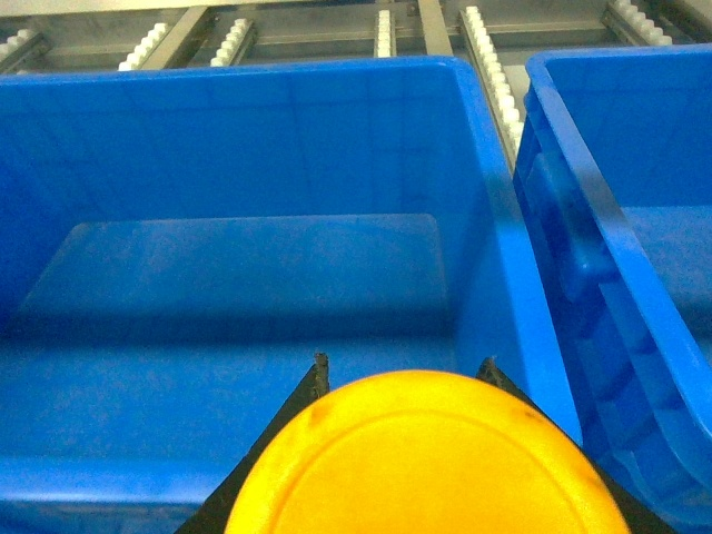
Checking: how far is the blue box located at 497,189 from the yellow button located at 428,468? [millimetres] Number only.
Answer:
209
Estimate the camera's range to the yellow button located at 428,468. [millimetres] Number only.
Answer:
69
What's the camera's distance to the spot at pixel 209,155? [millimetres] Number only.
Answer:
411
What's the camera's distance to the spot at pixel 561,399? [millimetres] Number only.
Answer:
165
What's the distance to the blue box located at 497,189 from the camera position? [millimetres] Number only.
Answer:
251
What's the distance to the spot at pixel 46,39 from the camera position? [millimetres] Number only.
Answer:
928
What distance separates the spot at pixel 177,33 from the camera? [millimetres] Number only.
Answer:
808
